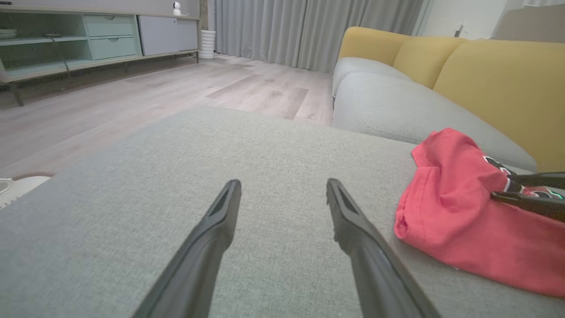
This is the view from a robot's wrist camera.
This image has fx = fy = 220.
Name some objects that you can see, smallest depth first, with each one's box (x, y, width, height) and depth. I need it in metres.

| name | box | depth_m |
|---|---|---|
| yellow and gray sofa | [333, 27, 232, 144] | 0.791 |
| green and gray cabinet | [0, 8, 200, 75] | 1.406 |
| white ribbed plant pot | [199, 30, 17, 30] | 2.800 |
| gray curtain | [215, 0, 207, 72] | 3.249 |

